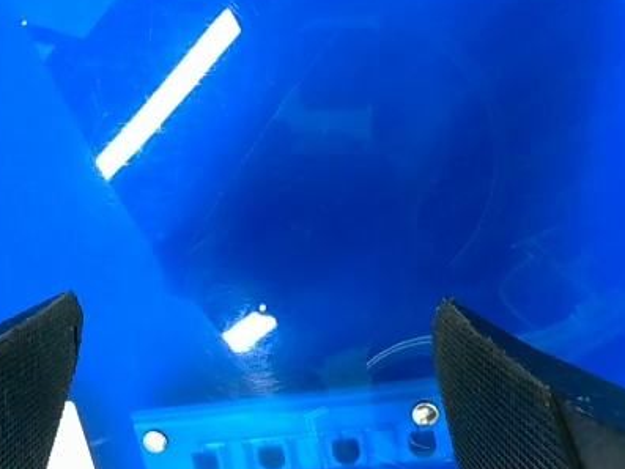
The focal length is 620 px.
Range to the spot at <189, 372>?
0.19 m.
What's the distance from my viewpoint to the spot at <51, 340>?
0.13 m.
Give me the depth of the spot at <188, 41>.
0.17 m.
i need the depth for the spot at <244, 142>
0.17 m.
